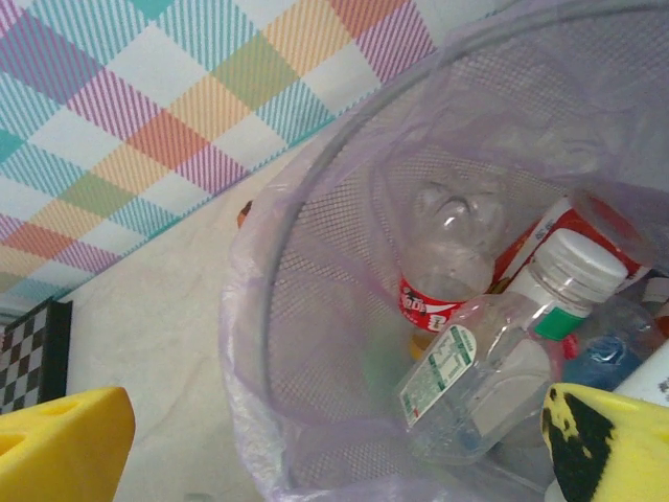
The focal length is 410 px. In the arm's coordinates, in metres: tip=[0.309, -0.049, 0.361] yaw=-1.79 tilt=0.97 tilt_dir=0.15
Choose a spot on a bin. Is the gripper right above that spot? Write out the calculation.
Bin: pixel (314, 314)
Spot straight below the gripper: (485, 422)
Gap right in the image ≈ -0.065 m
Gap up in the image ≈ 0.054 m
Image right, in the arm's axes = (cos(yaw), sin(yaw)) = (cos(-1.79), sin(-1.79)) = (-0.217, -0.976)
Image up, in the arm's axes = (-sin(yaw), cos(yaw)) = (0.976, -0.217)
Move = gap right × image right + gap up × image up = -0.065 × (-0.217, -0.976) + 0.054 × (0.976, -0.217) = (0.067, 0.052) m
New position = tip + move = (0.309, -0.049) + (0.067, 0.052) = (0.376, 0.003) m
Distance to move = √(0.067² + 0.052²) = 0.085 m
Lined up (within 0.02 m)? 0.085 ≥ 0.02, so no
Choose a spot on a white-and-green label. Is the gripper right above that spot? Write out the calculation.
White-and-green label: pixel (437, 371)
Spot straight below the gripper: (485, 422)
Gap right in the image ≈ -0.021 m
Gap up in the image ≈ 0.028 m
Image right, in the arm's axes = (cos(yaw), sin(yaw)) = (cos(-1.79), sin(-1.79)) = (-0.217, -0.976)
Image up, in the arm's axes = (-sin(yaw), cos(yaw)) = (0.976, -0.217)
Move = gap right × image right + gap up × image up = -0.021 × (-0.217, -0.976) + 0.028 × (0.976, -0.217) = (0.032, 0.014) m
New position = tip + move = (0.309, -0.049) + (0.032, 0.014) = (0.341, -0.035) m
Distance to move = √(0.032² + 0.014²) = 0.035 m
Lined up (within 0.02 m)? 0.035 ≥ 0.02, so no
